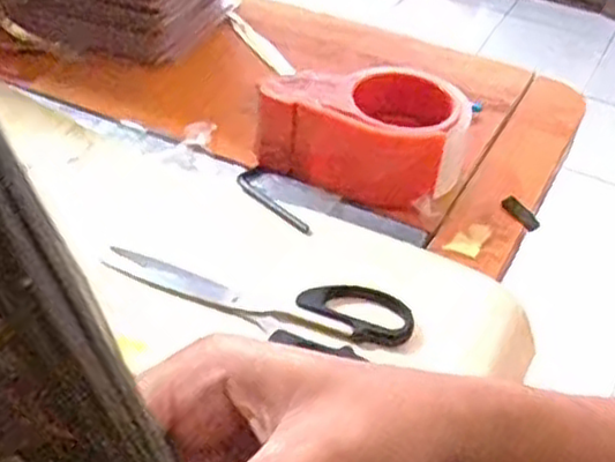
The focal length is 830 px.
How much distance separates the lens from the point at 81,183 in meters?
0.587

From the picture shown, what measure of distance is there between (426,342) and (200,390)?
231 mm

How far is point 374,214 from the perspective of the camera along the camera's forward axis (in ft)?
1.851

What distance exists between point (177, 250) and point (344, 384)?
0.929 ft

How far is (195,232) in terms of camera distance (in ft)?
1.828

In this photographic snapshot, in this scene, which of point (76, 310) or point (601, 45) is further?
point (601, 45)

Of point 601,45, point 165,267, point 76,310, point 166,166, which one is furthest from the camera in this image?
point 601,45

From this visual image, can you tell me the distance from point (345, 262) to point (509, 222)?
121 mm

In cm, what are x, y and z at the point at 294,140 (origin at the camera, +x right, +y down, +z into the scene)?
(-0.9, -6.2, 56.3)

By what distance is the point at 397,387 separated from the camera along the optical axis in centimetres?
29.2

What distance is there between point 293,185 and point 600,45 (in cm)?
233.2

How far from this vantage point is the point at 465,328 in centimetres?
48.6

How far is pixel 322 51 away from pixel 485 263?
0.311m

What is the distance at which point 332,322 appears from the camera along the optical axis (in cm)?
48.1

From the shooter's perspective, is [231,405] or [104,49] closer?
[231,405]

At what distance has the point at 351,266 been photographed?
1.697ft

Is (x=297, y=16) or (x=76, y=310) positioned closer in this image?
(x=76, y=310)

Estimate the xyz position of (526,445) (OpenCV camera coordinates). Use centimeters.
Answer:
(9.0, 8.7, 33.4)

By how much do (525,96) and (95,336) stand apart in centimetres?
51.3

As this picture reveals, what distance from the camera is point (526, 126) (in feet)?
2.130

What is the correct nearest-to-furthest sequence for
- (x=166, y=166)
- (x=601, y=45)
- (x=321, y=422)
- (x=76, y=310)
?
(x=76, y=310), (x=321, y=422), (x=166, y=166), (x=601, y=45)

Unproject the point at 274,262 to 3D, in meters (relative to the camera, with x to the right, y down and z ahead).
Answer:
(-0.021, 0.020, 0.530)

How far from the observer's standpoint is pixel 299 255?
20.86 inches
